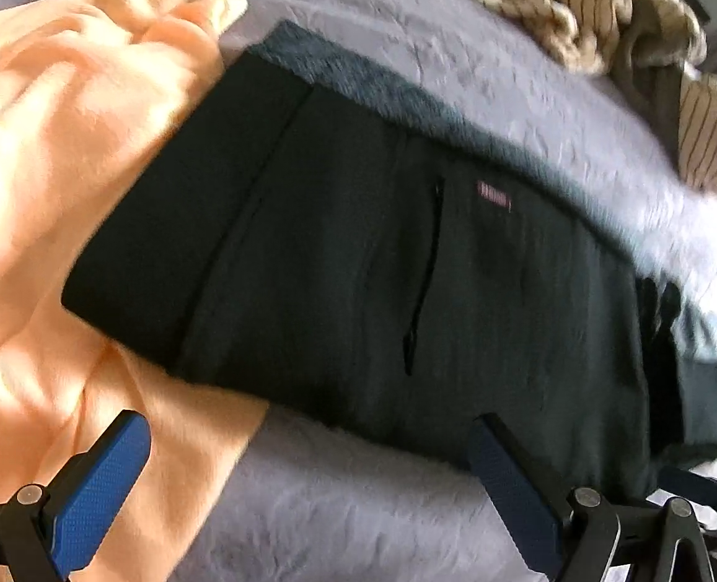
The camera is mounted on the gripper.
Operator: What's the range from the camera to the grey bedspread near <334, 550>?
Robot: Maybe 13.3 centimetres.
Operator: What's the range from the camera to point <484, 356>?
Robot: Maybe 16.3 centimetres.
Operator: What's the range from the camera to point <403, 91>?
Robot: Maybe 18.7 centimetres.
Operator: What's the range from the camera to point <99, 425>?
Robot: Maybe 10.9 centimetres.
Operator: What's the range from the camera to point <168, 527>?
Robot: Maybe 10.9 centimetres.
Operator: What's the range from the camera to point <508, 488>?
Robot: Maybe 8.4 centimetres.
